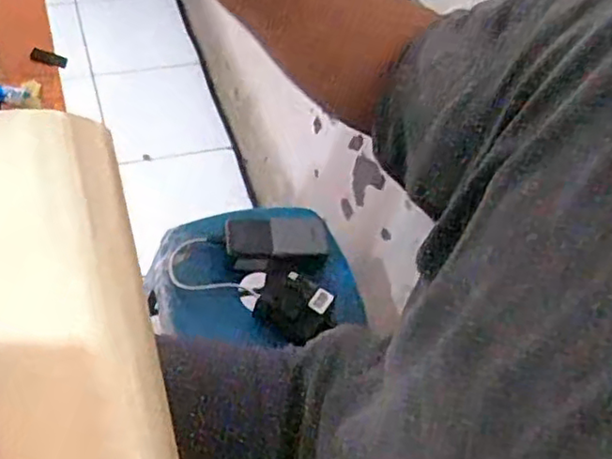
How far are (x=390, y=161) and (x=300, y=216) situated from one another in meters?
0.407

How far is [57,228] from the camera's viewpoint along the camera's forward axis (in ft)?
1.393

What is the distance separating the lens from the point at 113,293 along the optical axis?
16.21 inches

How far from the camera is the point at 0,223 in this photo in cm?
42.0

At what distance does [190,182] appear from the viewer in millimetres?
1464

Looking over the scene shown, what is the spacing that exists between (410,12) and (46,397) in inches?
13.75

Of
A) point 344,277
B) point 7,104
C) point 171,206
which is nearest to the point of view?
point 7,104

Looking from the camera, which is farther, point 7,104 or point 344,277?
point 344,277

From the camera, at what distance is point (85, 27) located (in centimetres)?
172.9

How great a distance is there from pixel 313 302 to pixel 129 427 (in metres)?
0.451

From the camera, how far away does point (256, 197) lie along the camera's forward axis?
1.536 metres

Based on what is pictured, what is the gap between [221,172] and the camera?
1.502m

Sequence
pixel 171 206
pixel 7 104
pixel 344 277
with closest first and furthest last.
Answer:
pixel 7 104, pixel 344 277, pixel 171 206

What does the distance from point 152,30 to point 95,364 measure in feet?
4.793

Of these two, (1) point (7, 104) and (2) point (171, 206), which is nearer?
(1) point (7, 104)

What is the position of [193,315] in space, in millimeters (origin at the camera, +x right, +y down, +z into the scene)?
(-143, 107, 809)

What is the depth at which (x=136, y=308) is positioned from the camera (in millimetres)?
414

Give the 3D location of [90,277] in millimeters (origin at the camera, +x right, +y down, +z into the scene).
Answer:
(-142, 31, 413)

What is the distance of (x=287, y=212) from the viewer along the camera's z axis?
34.53 inches

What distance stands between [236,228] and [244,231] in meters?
0.012

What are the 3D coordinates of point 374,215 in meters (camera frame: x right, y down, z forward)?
(0.097, -0.024, 0.990)

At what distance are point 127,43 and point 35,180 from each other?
1409 millimetres
